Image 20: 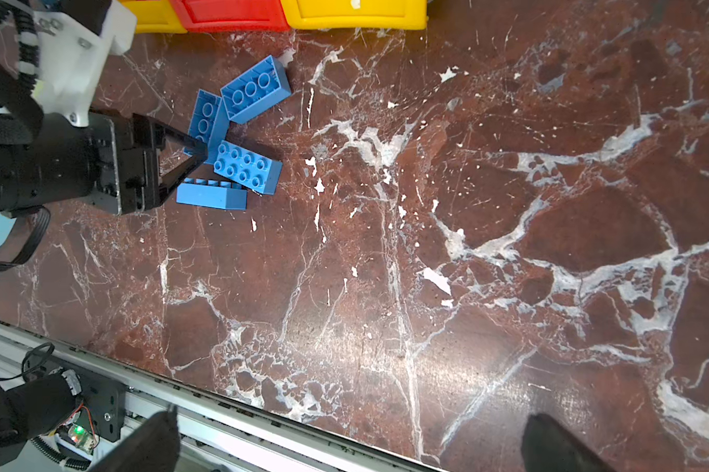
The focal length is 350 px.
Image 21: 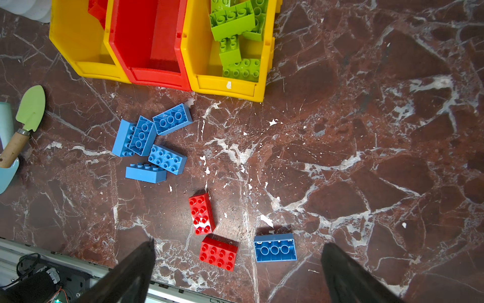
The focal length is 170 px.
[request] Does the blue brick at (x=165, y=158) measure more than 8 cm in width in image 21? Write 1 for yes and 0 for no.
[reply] 0
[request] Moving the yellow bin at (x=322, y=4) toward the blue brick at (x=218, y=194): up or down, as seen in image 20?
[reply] down
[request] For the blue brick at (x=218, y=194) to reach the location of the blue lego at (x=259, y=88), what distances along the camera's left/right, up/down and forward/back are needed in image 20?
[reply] right 4.1 cm / up 9.4 cm / back 0.4 cm
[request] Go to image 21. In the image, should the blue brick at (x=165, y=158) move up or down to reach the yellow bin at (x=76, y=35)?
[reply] up
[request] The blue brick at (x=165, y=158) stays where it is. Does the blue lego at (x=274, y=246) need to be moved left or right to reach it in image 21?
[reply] left
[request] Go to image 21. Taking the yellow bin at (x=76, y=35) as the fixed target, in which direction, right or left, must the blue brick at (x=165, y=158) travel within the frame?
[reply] left
